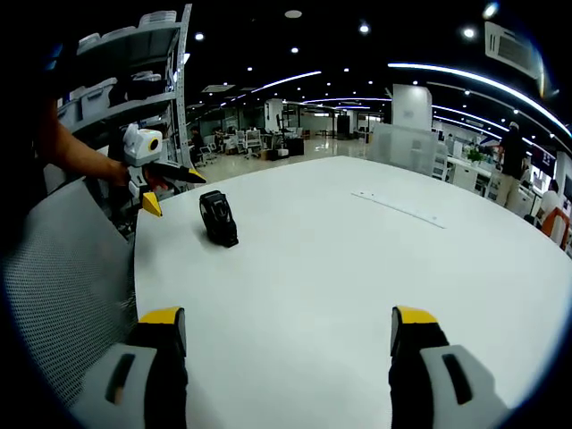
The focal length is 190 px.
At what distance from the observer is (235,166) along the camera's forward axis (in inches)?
163.05

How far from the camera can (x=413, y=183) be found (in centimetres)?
65.6

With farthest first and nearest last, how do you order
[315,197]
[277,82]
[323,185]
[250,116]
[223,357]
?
[250,116]
[277,82]
[323,185]
[315,197]
[223,357]

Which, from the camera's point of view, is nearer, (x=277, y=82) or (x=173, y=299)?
(x=173, y=299)

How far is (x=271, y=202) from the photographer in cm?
49.6

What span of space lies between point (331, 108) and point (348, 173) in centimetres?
550.8

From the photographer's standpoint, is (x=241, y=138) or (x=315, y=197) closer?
(x=315, y=197)

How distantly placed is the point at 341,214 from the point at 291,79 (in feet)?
18.99

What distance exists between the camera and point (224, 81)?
3.96 metres

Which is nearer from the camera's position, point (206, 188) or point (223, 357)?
point (223, 357)

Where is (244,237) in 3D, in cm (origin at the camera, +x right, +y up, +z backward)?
(-8.6, -3.1, -35.3)

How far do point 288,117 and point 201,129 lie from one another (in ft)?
9.27

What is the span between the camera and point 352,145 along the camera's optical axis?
4.86m

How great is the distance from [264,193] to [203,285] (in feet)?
1.19

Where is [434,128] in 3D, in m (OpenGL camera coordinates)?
(4.543, 2.908, -4.059)

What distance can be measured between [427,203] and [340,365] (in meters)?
0.55

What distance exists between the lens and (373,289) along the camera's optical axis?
0.23 meters

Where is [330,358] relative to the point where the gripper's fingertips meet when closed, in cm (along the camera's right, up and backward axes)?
(3.7, -7.7, -2.5)

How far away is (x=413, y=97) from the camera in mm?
3580

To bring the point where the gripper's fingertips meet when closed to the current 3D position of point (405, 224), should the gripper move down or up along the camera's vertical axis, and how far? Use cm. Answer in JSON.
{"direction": "up", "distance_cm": 5.4}

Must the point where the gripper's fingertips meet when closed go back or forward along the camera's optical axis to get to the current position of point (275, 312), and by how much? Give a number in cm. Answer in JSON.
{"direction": "forward", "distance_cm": 8.2}

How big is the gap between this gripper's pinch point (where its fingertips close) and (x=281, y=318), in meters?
0.09

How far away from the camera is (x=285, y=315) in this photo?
204 mm

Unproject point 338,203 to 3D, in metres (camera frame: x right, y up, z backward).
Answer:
(0.127, 0.046, -0.477)

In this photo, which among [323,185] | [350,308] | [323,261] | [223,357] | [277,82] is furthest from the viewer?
[277,82]

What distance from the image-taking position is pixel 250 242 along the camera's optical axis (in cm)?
33.6

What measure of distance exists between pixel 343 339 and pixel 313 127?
6166 mm
